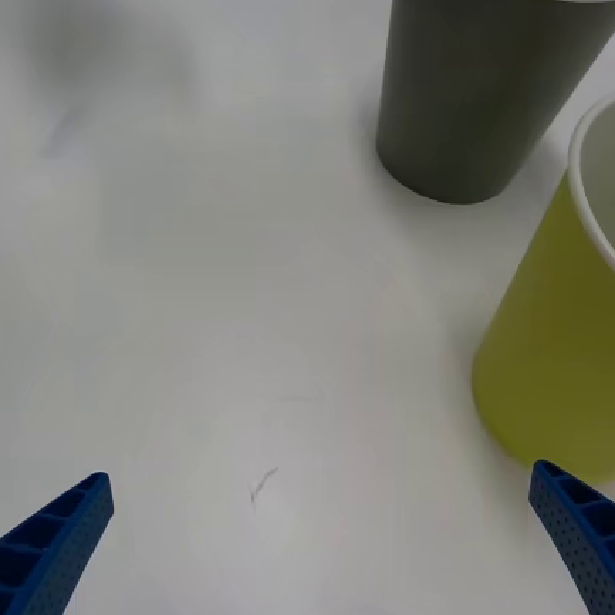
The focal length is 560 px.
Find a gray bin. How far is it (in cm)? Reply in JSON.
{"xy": [480, 53], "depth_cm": 41.5}
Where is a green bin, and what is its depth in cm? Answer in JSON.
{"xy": [581, 350], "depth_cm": 30.2}
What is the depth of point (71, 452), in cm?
38.9
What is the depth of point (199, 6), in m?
0.69
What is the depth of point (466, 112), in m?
0.47
